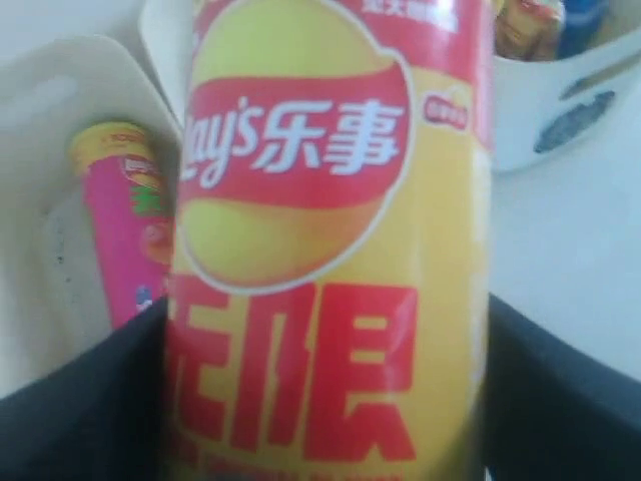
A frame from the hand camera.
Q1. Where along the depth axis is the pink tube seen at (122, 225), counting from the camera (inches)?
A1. Approximately 14.4 inches.

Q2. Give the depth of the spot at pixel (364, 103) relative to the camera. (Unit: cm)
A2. Approximately 7.8 centimetres.

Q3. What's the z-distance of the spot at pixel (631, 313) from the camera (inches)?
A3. Approximately 14.3 inches.

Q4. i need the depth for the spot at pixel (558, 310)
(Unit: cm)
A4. Approximately 37.2 centimetres.

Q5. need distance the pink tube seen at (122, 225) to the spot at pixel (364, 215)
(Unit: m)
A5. Approximately 0.326 metres.

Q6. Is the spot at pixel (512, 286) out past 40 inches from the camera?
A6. No.

